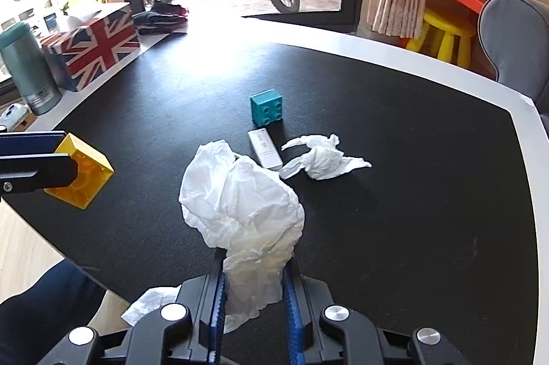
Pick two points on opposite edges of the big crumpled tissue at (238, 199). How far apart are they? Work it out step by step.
Actual span ≈ 6.7 cm
Edges: (217, 141), (275, 302)
Apparent span = √((275 - 217)² + (302 - 141)²) = 171 px
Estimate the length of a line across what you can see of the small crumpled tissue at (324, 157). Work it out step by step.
Actual span ≈ 4.2 cm
Edges: (324, 136), (325, 179)
Apparent span = √((325 - 324)² + (179 - 136)²) = 43 px
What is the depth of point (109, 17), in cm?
43.0
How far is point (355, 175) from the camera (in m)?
0.289
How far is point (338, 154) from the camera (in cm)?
27.6
